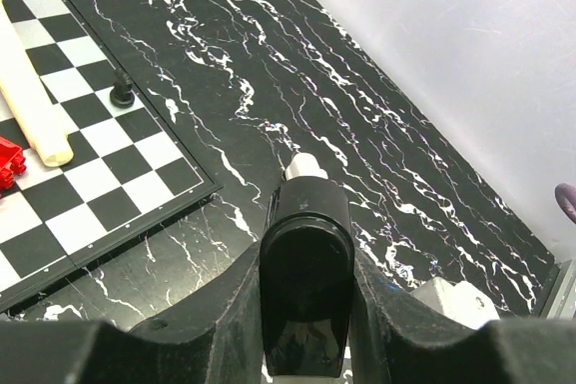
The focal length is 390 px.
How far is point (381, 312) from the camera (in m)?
0.083
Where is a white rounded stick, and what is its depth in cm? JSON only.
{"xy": [23, 90], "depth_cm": 34.5}
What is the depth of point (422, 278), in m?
0.505
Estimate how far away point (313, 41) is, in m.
0.622
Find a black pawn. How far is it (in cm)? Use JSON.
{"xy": [123, 97], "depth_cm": 40.0}
